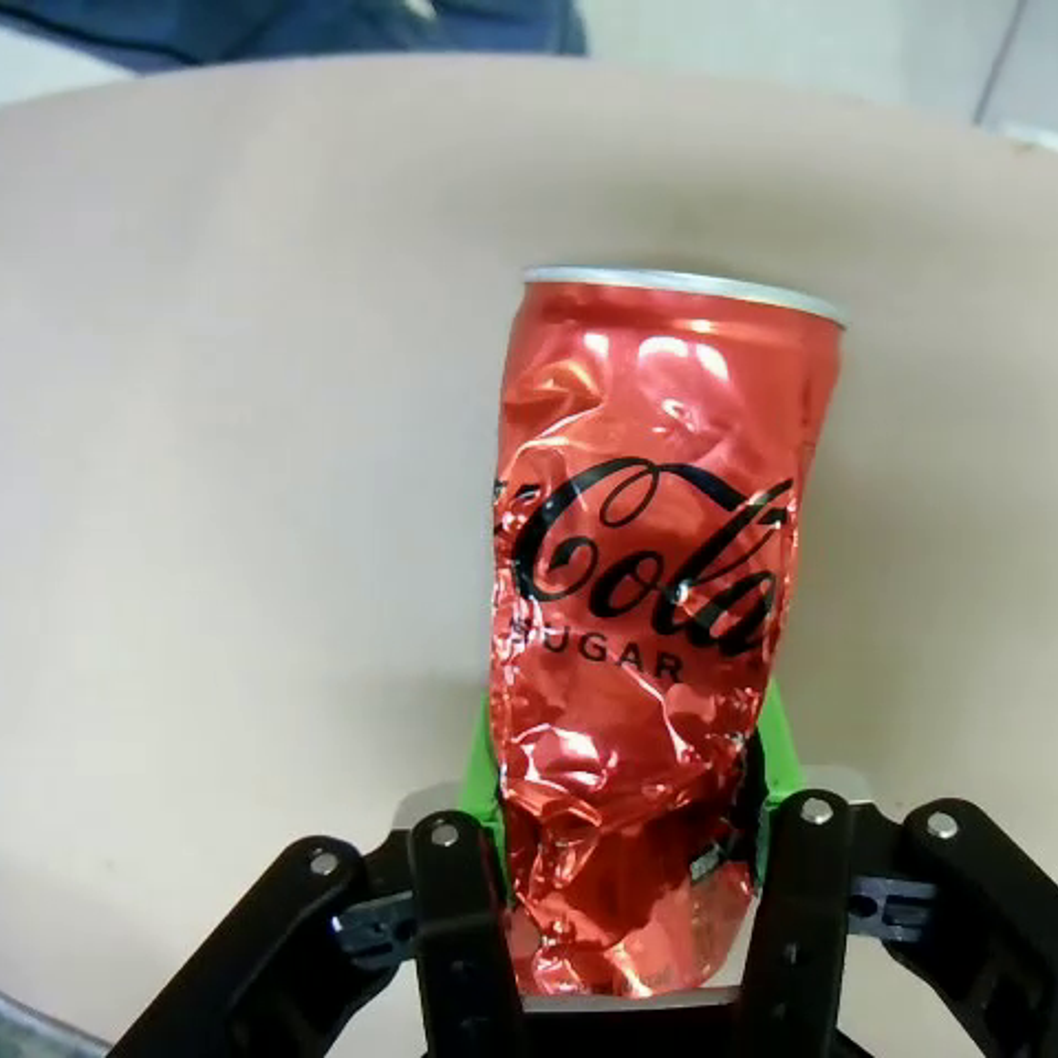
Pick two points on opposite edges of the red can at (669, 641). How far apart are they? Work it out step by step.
True size ~ 4.1 cm
Edge pixels: (495, 612), (771, 658)
Apparent size = sqrt((771 - 495)**2 + (658 - 612)**2) = 280 px
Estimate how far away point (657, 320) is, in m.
0.101
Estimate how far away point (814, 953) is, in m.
0.083
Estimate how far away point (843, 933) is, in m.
0.085
